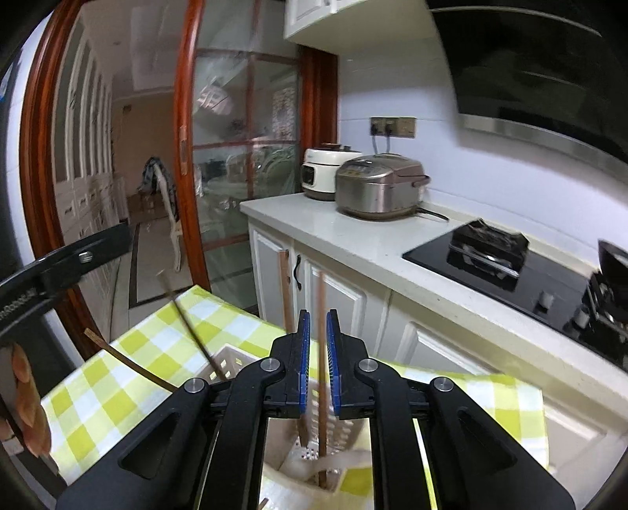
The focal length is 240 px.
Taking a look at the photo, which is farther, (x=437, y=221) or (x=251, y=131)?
(x=251, y=131)

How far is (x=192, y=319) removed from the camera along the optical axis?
45.5cm

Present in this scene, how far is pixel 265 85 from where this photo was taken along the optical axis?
3.325ft

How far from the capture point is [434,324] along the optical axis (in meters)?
0.437

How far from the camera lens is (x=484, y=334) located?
0.327 m

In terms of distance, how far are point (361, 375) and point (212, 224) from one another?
1.208m

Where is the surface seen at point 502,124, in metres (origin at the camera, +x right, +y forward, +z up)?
(0.610, 0.521, 0.442)

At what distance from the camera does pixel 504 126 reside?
519 mm

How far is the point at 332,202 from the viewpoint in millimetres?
1020

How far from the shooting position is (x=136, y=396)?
10.35 inches

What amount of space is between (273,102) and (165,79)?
3901mm

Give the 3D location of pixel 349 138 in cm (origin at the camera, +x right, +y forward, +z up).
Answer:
(18.3, 118.9, 65.4)

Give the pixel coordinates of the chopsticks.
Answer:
(322, 353)

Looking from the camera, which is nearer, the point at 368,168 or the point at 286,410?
the point at 286,410

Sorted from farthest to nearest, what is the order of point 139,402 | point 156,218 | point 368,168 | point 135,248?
point 156,218 > point 135,248 > point 368,168 > point 139,402

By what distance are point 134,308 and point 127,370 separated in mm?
1655

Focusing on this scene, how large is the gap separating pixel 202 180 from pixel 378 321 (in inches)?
38.26

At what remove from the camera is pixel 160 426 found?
0.152 feet
